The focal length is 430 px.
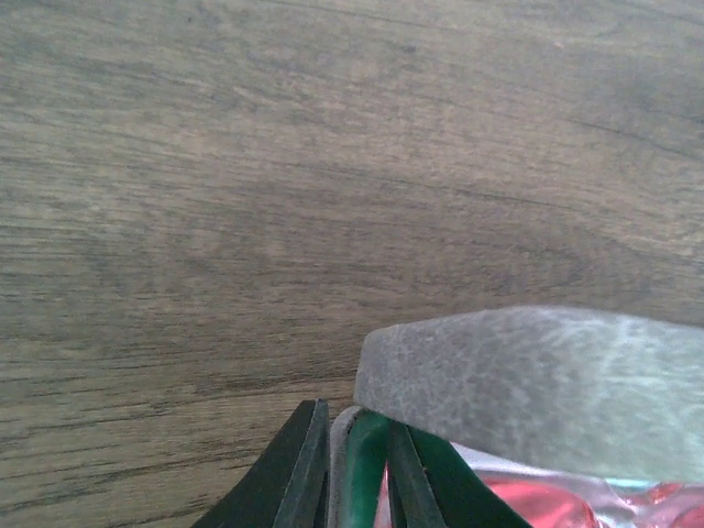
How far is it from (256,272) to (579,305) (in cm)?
11.4

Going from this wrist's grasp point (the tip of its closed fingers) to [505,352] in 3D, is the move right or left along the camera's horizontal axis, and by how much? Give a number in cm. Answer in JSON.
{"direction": "right", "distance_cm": 1.7}

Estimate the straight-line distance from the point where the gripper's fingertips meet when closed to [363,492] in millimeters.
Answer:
17

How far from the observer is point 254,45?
14.8 cm

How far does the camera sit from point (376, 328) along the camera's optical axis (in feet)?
0.420

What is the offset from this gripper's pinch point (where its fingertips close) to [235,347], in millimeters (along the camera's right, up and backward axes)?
(-33, 14, -19)

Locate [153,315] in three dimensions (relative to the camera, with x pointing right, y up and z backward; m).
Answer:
(-0.052, -0.012, -0.110)

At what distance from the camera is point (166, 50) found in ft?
0.450

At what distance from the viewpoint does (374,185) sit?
0.473 ft

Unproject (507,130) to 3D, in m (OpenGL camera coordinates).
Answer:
(0.061, 0.055, -0.173)

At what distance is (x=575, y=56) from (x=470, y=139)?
9.0 cm

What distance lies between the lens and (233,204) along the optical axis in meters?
0.127

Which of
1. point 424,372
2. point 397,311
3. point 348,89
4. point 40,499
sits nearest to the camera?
point 424,372

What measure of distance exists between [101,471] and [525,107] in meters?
0.192

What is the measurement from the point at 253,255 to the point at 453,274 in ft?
0.212

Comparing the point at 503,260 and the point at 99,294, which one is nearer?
the point at 99,294

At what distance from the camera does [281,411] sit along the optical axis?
11.2 centimetres

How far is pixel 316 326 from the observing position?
0.402 feet

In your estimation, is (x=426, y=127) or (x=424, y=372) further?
(x=426, y=127)

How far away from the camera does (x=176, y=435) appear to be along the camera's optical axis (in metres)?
0.103

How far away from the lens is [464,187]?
0.156 metres

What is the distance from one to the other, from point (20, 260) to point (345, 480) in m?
0.096

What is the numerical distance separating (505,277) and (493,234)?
0.053ft

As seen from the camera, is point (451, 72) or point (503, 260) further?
point (451, 72)

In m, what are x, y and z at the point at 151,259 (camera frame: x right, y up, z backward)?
(-0.055, 0.002, -0.115)

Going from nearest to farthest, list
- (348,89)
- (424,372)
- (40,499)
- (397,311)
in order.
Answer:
(424,372)
(40,499)
(397,311)
(348,89)

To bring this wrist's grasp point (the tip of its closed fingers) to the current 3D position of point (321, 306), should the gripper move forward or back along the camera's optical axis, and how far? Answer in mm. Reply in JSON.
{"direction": "forward", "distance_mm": 30}
